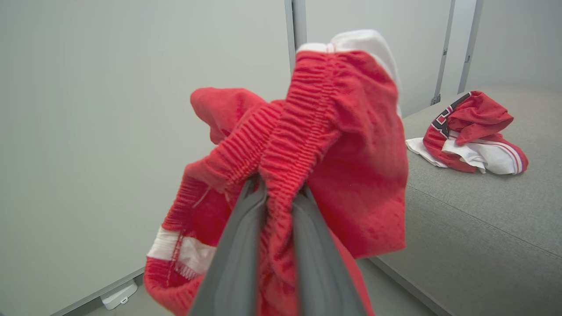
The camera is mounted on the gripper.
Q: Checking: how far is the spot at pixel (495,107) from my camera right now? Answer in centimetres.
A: The spot at pixel (495,107) sits about 38.9 cm away.
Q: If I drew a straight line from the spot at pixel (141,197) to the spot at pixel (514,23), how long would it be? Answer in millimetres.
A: 1770 mm or so.
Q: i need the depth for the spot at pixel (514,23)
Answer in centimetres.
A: Close to 98.7 cm.
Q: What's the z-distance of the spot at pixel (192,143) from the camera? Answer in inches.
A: Approximately 24.3 in.
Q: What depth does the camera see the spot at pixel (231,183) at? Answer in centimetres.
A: Depth: 8.8 cm.
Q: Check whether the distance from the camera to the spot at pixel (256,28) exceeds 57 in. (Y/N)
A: N.
